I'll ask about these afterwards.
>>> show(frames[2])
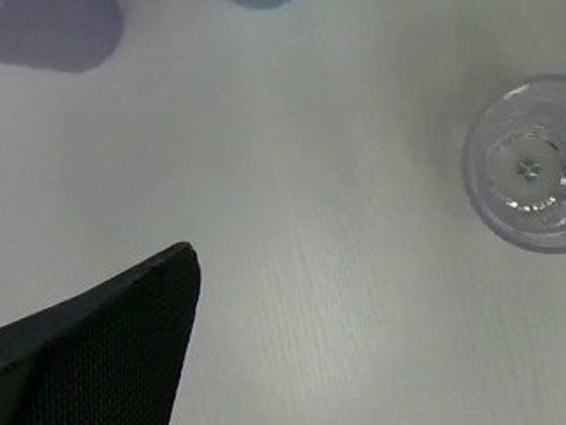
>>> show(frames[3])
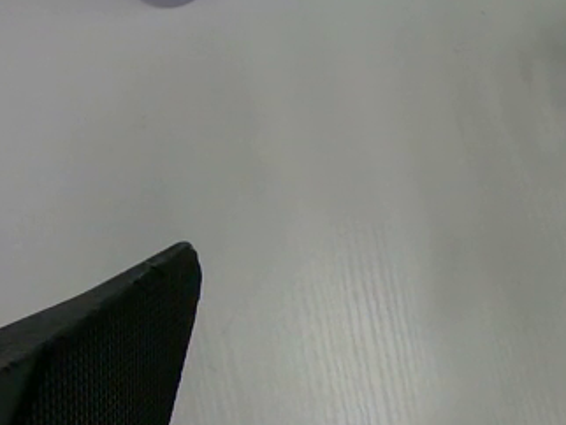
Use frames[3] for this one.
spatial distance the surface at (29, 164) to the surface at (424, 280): 9.5 inches.
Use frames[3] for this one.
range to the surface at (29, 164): 17.0 inches.
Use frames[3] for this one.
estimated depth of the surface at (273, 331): 15.1 inches.
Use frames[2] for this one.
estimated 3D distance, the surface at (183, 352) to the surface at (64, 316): 1.6 inches.
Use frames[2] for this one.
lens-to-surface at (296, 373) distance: 16.5 inches.
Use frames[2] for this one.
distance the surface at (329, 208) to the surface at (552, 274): 5.4 inches.
